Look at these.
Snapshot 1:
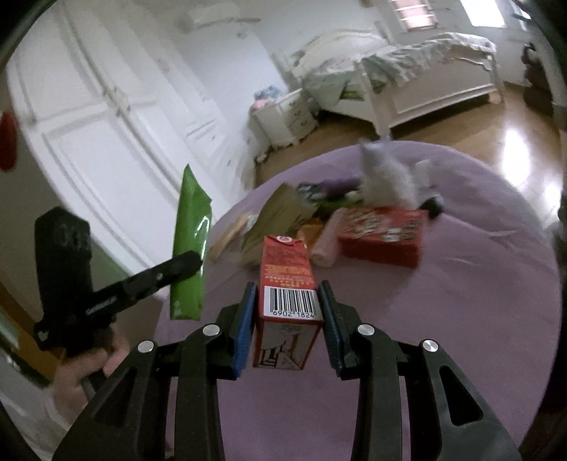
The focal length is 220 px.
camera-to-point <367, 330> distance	76 mm.
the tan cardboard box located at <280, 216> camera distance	267 mm.
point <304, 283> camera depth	121 mm.
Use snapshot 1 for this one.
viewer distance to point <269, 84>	2568 mm.
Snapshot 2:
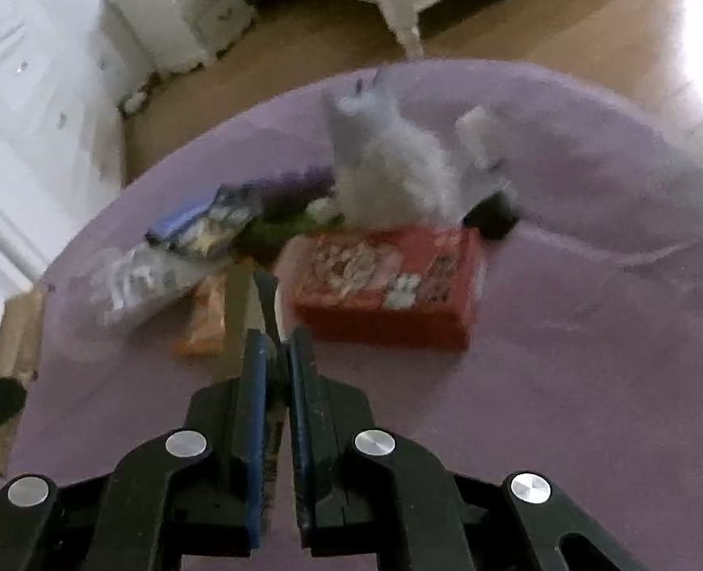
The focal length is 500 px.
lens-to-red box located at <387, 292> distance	234 mm.
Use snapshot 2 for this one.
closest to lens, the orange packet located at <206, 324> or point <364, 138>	Point <364, 138>.
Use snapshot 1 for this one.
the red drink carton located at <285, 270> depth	134 mm.
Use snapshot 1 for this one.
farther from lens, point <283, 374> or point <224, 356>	Point <283, 374>.
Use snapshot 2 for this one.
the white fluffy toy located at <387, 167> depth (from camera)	248 mm.
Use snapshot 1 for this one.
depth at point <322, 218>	289 mm.
